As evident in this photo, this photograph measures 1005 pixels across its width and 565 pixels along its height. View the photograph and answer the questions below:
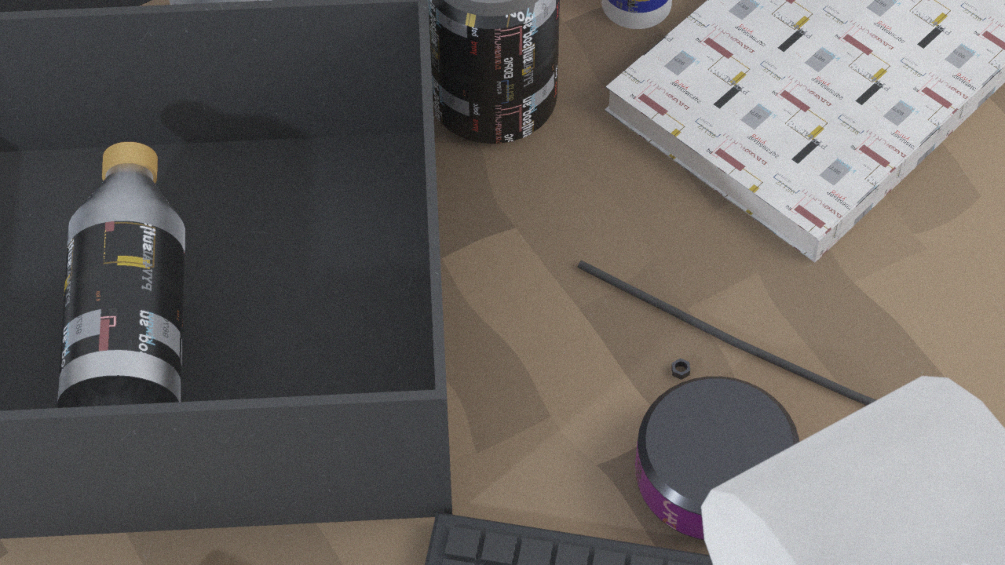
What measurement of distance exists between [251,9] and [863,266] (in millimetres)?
372

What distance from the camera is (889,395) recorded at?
656mm

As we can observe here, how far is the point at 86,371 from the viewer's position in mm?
1160

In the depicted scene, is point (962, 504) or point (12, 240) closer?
point (962, 504)

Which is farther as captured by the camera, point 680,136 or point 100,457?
point 680,136

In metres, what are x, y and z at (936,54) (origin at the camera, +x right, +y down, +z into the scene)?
(0.257, -0.135, 1.356)

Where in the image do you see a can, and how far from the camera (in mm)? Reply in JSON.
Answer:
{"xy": [705, 444], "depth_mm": 1193}

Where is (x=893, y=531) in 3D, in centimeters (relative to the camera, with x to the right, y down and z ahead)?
(10.5, 6.7, 61.5)

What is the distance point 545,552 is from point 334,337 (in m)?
0.182

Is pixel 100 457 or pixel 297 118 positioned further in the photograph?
pixel 297 118

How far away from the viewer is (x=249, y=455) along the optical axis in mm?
1145

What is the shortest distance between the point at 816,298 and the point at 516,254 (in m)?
0.171

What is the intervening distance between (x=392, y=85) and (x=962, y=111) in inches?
13.15

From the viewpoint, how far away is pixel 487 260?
1.302 m

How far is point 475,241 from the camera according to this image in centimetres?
130.9

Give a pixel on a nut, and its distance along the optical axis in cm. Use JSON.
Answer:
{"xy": [683, 364], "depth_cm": 125.9}

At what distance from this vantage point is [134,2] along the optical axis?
1865 millimetres

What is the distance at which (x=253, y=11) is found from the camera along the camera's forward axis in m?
1.252

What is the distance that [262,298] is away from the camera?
4.213 ft
